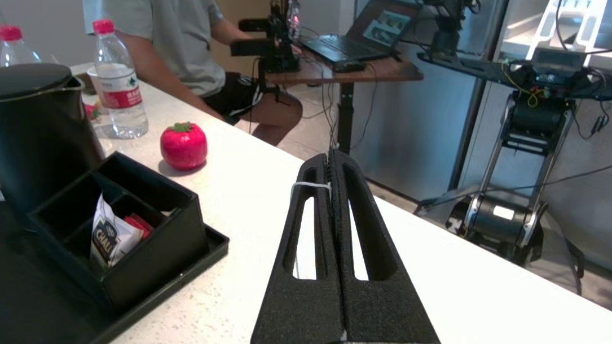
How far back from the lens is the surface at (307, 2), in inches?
Approximately 141.0 in
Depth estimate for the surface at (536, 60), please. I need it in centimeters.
Approximately 97.4 cm
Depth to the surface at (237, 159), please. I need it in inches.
Approximately 25.0 in
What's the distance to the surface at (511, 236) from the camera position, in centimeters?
Approximately 105.2 cm
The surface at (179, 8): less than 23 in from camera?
No
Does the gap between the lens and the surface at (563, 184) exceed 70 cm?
Yes
